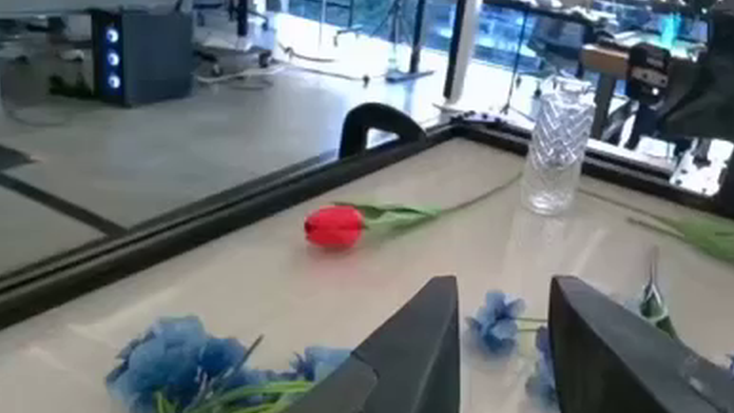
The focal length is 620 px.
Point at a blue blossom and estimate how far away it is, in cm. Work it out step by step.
Position in the image: (493, 320)
Endpoints: (486, 349), (500, 292)
Size in the image = √((500 - 486)² + (349 - 292)²) = 59 px
Real size ≈ 4.2 cm
Depth = focal length × real size / size in the image = 620 × 4.2 / 59 = 44.1 cm
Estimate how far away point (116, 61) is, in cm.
333.5
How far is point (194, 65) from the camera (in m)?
4.00
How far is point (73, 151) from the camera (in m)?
2.72
